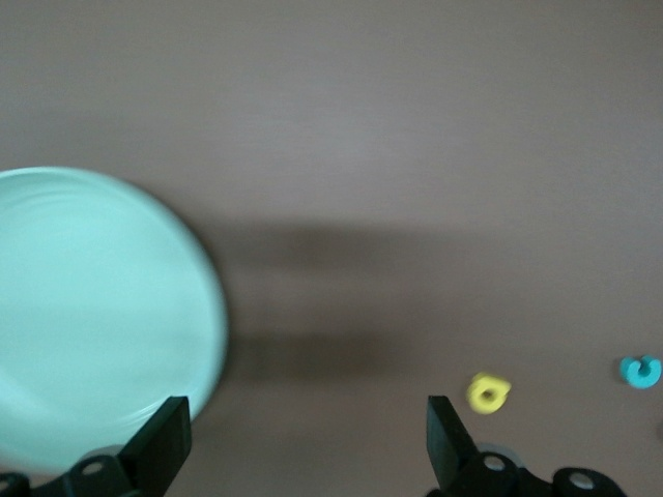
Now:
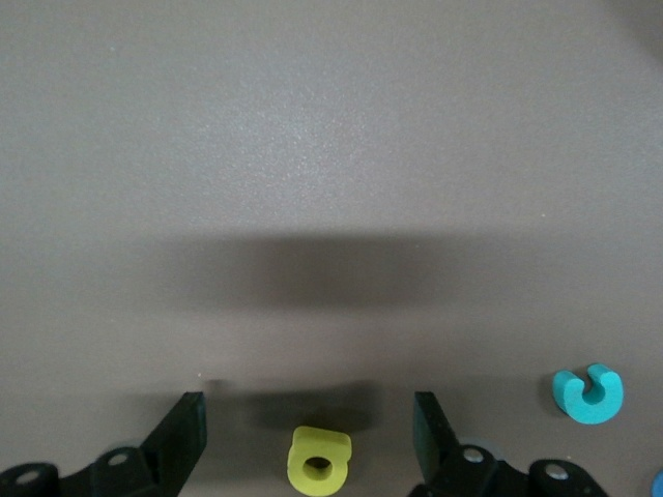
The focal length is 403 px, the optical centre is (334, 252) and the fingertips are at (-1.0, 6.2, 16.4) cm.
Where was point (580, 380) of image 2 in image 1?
[638, 362]
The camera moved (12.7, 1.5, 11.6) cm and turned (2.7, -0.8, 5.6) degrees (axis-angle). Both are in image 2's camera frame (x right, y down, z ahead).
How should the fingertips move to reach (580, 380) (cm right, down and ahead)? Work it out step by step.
Same point in image 1: (638, 362)
Lens distortion: small
Without the rotation = (638, 362) rotated by (-2.7, 0.8, -5.6) degrees = (661, 353)
Parallax in x = 661 - 580 = 81 px
Pixels from centre = 661 - 334 = 327 px
Depth = (focal length * move right - pixels from centre * move ahead) / parallax = (403 * 12.7 - 327 * 11.6) / 81 = (5118.1 - 3793.2) / 81 = 1324.9 / 81 = 16.4 cm
Right of the camera = (x - centre x) * depth / focal length = (580 - 334) * 16.4 / 403 = 10.0 cm
Down from the camera = (y - centre y) * depth / focal length = (380 - 252) * 16.4 / 403 = 5.2 cm
From the fingertips = (right, down, depth) - fingertips = (10.0, 5.2, 16.4) - (-1.0, 6.2, 16.4) = (11.0, -1.0, 0.0) cm
Between the fingers? no
